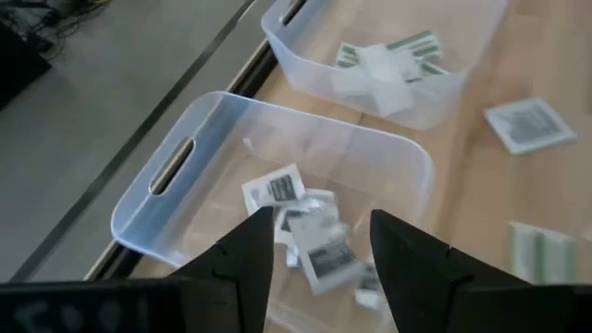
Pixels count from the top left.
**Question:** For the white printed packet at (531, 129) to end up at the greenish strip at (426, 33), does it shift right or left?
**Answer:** left

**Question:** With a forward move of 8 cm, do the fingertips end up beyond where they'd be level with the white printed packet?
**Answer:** nope

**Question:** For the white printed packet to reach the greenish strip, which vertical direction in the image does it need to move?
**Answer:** up

